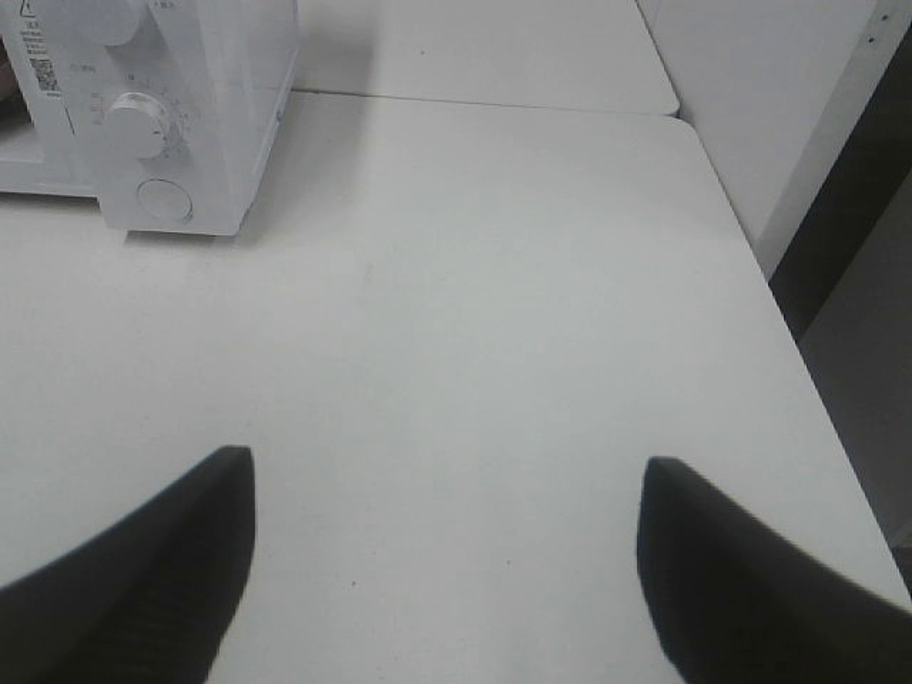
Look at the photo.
would 20 cm of forward travel leave the gripper short of the microwave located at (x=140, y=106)
Yes or no?
yes
Please report the up or down distance, in the wrist camera image, between the gripper's pointing line and the microwave. Measure in centimeters.
up by 3.6 cm
how far left-right is the microwave relative to the hand
Measure in centimeters.
left by 18.4 cm
